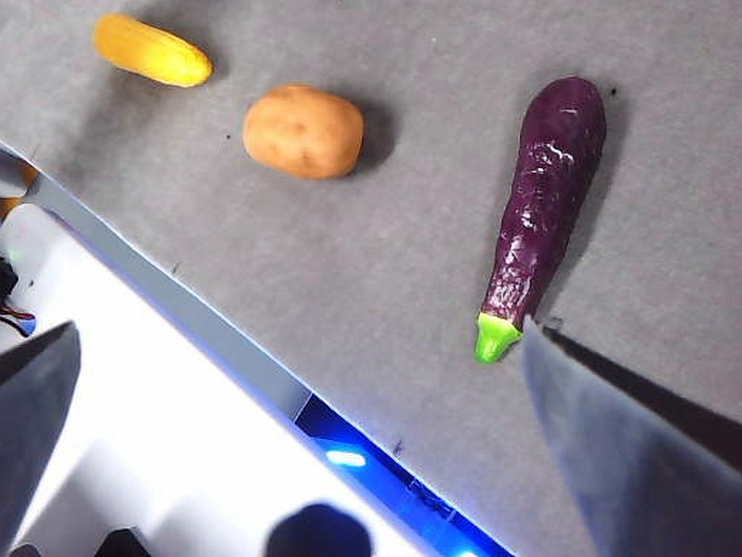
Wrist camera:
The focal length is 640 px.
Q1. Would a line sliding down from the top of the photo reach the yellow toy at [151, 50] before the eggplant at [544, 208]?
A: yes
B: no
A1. A

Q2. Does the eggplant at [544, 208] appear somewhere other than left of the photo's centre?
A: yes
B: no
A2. A

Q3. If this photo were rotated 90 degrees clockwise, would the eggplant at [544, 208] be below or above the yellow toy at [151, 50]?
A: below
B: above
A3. A

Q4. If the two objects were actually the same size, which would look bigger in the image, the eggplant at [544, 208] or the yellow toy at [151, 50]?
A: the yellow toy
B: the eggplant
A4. B

